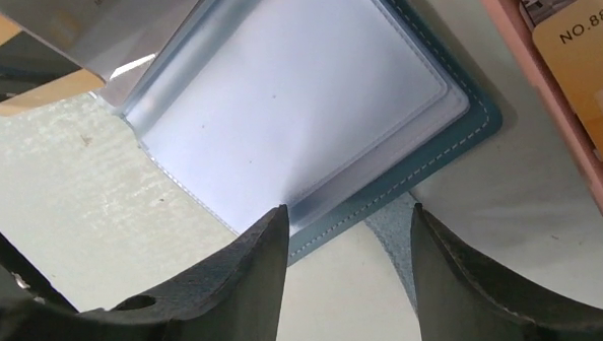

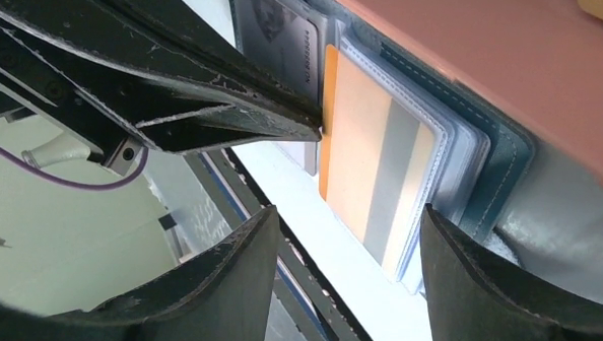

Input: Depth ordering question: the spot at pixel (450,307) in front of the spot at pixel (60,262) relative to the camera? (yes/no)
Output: Yes
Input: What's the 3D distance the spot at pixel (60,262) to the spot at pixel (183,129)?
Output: 64.5 inches
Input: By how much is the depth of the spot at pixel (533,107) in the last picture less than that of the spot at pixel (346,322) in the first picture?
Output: 5.2 inches
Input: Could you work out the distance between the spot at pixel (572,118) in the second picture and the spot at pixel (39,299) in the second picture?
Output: 75.7 inches
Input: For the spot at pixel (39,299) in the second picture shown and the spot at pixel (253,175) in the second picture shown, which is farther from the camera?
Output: The spot at pixel (39,299) in the second picture shown
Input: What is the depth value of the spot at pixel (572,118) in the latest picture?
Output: 2.3 inches
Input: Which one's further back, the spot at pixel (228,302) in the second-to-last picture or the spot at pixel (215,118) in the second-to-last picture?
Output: The spot at pixel (215,118) in the second-to-last picture
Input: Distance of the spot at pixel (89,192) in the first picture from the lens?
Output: 7.7 inches
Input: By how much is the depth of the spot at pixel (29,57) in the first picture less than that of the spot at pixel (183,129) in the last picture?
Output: 3.9 inches
